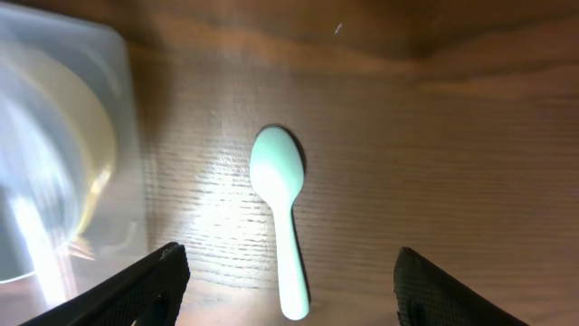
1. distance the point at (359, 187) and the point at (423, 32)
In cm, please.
I'd say 9.8cm.
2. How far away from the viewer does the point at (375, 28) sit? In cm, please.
Looks like 15.7cm.
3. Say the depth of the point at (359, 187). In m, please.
I'd estimate 0.195m.
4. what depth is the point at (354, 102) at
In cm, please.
Looks like 17.2cm.
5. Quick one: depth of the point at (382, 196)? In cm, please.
19.8cm or so.
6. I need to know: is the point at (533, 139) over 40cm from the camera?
No.
